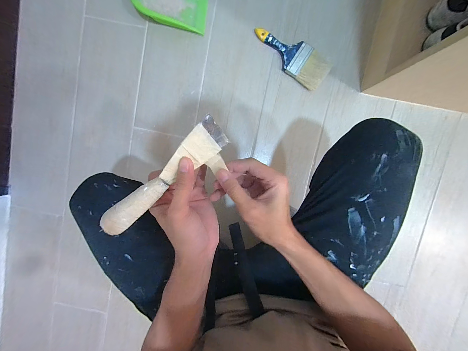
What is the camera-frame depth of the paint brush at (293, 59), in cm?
60.4
